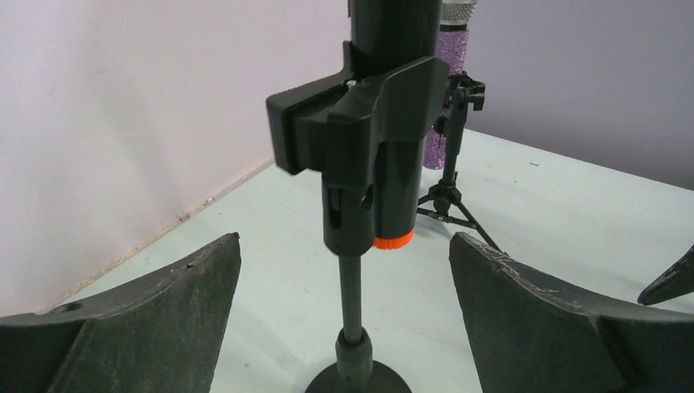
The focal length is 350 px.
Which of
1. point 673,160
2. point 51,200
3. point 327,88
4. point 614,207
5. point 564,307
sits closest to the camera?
point 564,307

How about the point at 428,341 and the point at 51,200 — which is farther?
the point at 51,200

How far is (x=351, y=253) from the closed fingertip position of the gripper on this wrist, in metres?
0.02

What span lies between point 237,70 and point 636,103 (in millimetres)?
643

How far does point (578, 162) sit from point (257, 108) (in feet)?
1.84

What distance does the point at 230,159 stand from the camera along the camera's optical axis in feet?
1.97

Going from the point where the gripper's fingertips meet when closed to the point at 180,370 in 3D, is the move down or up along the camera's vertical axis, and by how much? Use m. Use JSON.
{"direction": "down", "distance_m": 0.028}

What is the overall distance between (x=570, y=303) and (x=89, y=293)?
0.53m

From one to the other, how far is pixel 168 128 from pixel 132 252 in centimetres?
18.4

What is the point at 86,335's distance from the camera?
0.202ft

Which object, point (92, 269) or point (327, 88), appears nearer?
point (327, 88)

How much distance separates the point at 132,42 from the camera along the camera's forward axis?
0.42 metres

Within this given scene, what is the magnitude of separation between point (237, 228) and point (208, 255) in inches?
16.55

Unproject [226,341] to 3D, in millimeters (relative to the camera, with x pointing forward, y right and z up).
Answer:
(381, -134, -158)

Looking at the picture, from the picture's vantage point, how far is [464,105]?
1.312 feet

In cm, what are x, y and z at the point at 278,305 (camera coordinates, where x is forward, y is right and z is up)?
(41.3, -8.3, -12.8)

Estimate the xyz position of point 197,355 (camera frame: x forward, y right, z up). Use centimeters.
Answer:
(10.6, -4.6, -4.8)

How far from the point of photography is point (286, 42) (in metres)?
0.61

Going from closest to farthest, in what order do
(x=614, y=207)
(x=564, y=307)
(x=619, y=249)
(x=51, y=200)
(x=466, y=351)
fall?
(x=564, y=307) < (x=466, y=351) < (x=51, y=200) < (x=619, y=249) < (x=614, y=207)

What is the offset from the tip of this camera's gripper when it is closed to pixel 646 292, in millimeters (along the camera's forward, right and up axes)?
(96, 211, -48)

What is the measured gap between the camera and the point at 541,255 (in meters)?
0.45

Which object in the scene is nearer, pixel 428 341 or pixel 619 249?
pixel 428 341

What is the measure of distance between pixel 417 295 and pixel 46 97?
1.513 ft

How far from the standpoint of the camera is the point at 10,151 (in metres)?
0.36

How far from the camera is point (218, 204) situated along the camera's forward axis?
56.2cm

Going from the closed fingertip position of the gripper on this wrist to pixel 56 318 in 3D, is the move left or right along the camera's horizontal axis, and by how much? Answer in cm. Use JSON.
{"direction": "left", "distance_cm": 5.1}

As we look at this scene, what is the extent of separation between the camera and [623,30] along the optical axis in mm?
530
